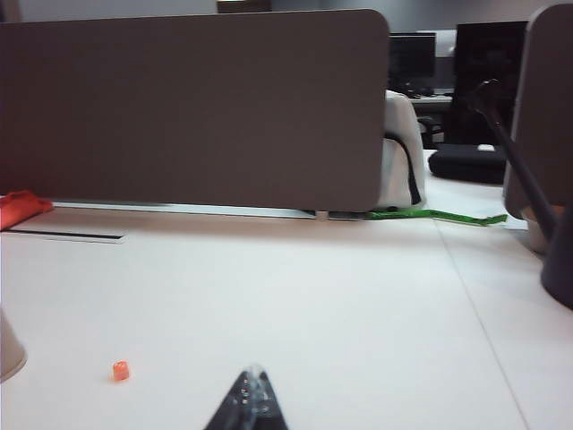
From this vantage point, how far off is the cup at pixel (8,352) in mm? approximately 368 millimeters
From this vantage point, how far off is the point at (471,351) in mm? approximately 397 millimeters
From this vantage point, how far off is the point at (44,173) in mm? approximately 786 millimeters
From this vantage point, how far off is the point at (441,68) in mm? approximately 3489 millimeters
